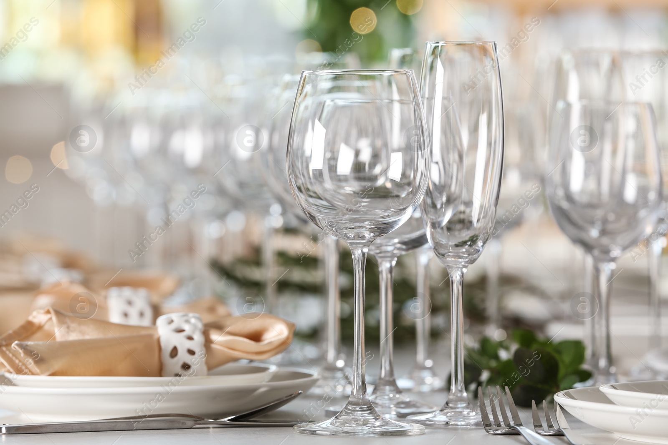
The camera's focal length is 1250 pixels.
The glass stem at pixel (x=359, y=329) lies at a distance from the eucalyptus sprig at pixel (x=527, y=365) of about 5.1 in.
Side to side, the width of the perforated napkin ring at pixel (x=182, y=344) is about 1.1 in.
A ruler laid along the glass stem at pixel (x=359, y=329) would read about 3.7 in.
